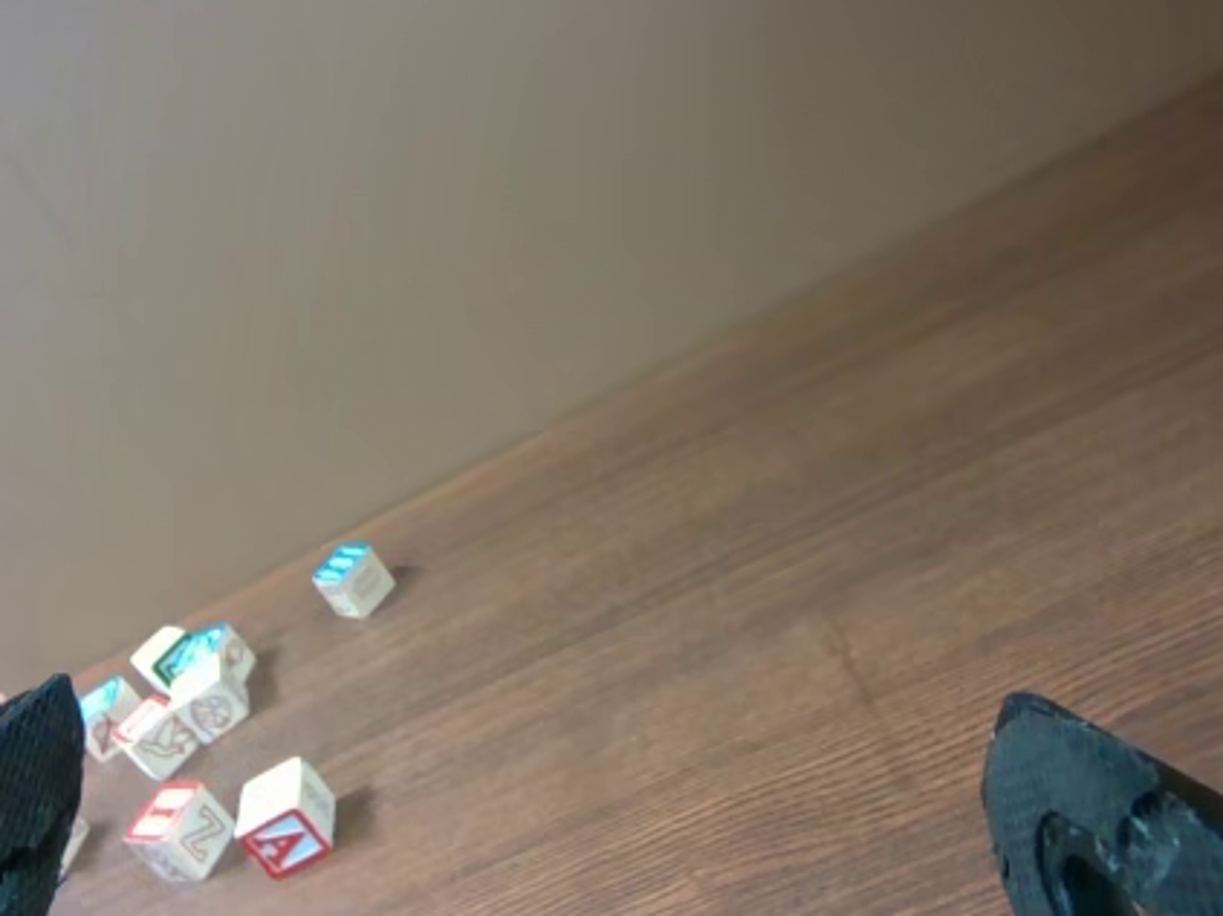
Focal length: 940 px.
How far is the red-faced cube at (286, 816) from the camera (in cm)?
39.1
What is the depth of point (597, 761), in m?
0.358
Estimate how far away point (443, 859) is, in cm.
35.3
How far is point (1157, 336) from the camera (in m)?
0.408
